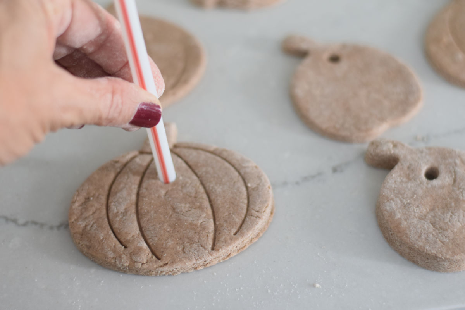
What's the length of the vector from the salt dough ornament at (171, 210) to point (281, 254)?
48 millimeters.
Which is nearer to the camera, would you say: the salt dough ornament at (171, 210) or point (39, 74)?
Point (39, 74).
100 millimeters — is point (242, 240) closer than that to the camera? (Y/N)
N.
